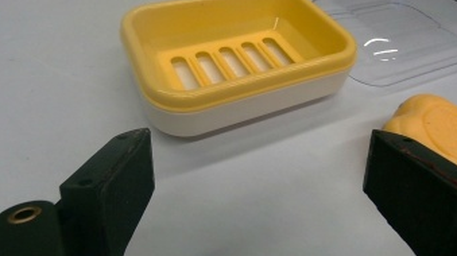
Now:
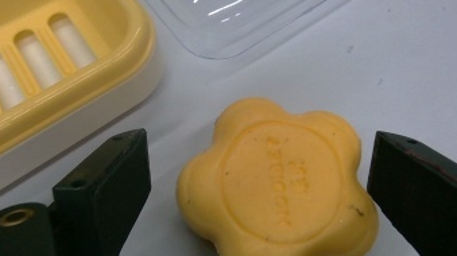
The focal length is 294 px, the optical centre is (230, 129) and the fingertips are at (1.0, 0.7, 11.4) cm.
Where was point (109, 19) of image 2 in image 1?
[314, 43]
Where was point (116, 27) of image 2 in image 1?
[317, 49]
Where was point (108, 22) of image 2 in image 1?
[311, 45]
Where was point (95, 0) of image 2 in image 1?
[301, 33]
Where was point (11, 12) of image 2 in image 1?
[241, 31]
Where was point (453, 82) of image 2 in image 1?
out of view
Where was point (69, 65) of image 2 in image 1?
[277, 64]
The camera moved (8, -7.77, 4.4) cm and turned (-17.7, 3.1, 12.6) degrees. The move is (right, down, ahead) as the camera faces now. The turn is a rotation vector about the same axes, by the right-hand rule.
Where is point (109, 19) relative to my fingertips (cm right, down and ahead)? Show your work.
Match in image 1: (314, 43)
Lens distortion: small
Without the rotation = (314, 43) rotated by (17.7, -3.1, -12.6) degrees = (275, -85)
Disparity in x = 275 - 109 = 166 px
Pixels from centre = 275 - 230 = 45 px
Depth = (focal length × move right - pixels from centre × move ahead) / disparity = (294 × 8 - 45 × 4.4) / 166 = (2352 - 198) / 166 = 2154 / 166 = 13.0 cm
Right of the camera = (x - centre x) × depth / focal length = (109 - 230) × 13.0 / 294 = -5.4 cm
Down from the camera = (y - centre y) × depth / focal length = (19 - 129) × 13.0 / 294 = -4.9 cm
From the fingertips = (right, down, depth) - fingertips = (-5.4, -4.9, 13.0) - (1.0, 0.7, 11.4) = (-6.4, -5.6, 1.6) cm
Between the fingers? no
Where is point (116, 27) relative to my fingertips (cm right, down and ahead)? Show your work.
Match in image 1: (317, 49)
Lens distortion: small
Without the rotation = (317, 49) rotated by (17.7, -3.1, -12.6) degrees = (279, -78)
Disparity in x = 279 - 116 = 163 px
Pixels from centre = 279 - 230 = 49 px
Depth = (focal length × move right - pixels from centre × move ahead) / disparity = (294 × 8 - 49 × 4.4) / 163 = (2352 - 215.6) / 163 = 2136.4 / 163 = 13.1 cm
Right of the camera = (x - centre x) × depth / focal length = (116 - 230) × 13.1 / 294 = -5.1 cm
Down from the camera = (y - centre y) × depth / focal length = (27 - 129) × 13.1 / 294 = -4.5 cm
From the fingertips = (right, down, depth) - fingertips = (-5.1, -4.5, 13.1) - (1.0, 0.7, 11.4) = (-6.1, -5.2, 1.7) cm
Between the fingers? no
